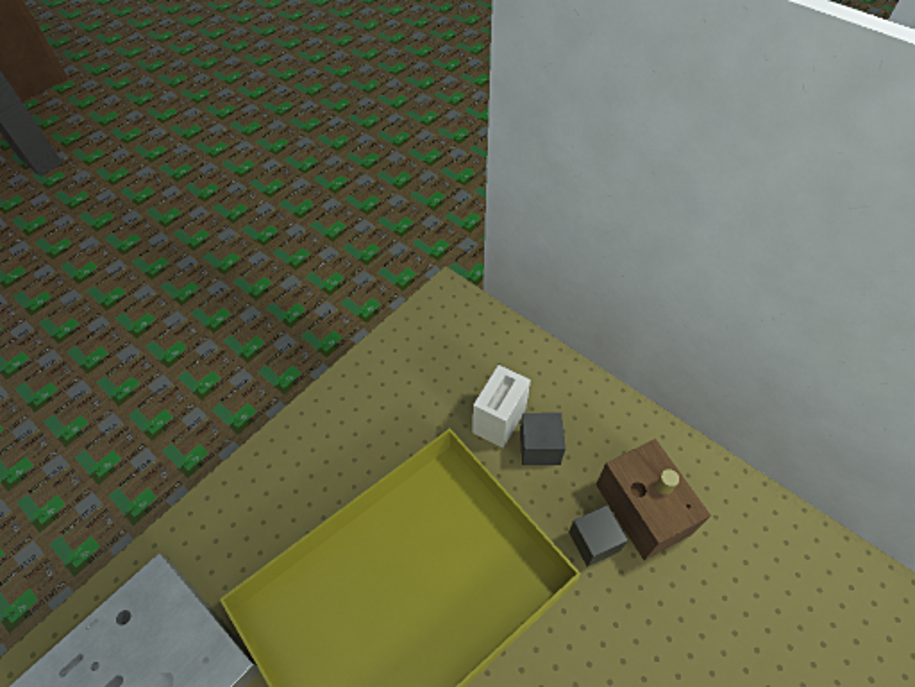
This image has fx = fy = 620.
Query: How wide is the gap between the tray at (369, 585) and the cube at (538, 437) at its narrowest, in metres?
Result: approx. 0.052 metres
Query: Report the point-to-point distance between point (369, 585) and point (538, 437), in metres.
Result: approx. 0.261 metres
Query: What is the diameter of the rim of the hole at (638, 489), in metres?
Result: approx. 0.018 metres
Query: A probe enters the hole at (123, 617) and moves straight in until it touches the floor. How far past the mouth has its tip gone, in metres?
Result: approx. 0.024 metres
